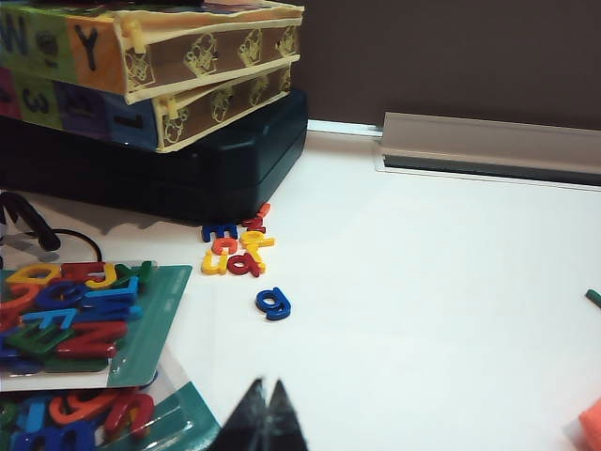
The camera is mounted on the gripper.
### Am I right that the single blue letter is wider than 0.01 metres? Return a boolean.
true

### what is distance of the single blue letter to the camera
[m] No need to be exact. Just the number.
0.34

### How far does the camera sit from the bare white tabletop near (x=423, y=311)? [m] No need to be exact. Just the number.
0.35

